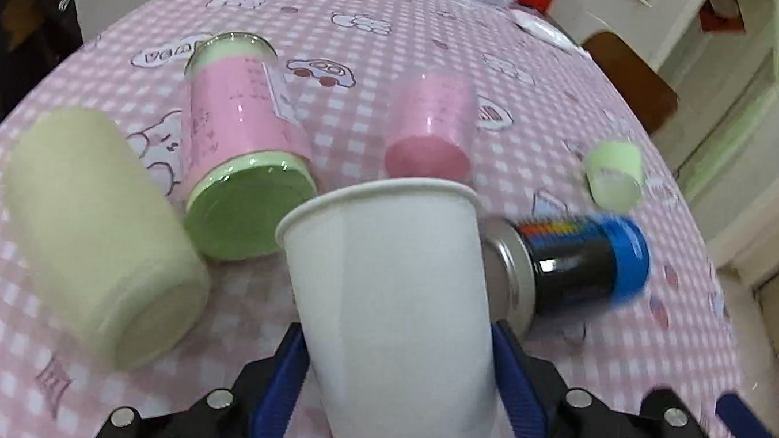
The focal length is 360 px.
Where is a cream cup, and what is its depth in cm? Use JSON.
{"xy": [100, 228], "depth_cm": 8.8}
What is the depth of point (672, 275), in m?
0.284
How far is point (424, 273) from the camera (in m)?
0.093
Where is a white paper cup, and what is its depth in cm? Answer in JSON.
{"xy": [394, 324], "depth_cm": 9.0}
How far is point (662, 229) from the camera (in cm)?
32.7
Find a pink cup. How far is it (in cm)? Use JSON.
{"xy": [431, 129], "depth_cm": 19.9}
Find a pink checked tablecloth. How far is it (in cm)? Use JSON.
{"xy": [335, 2], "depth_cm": 42.2}
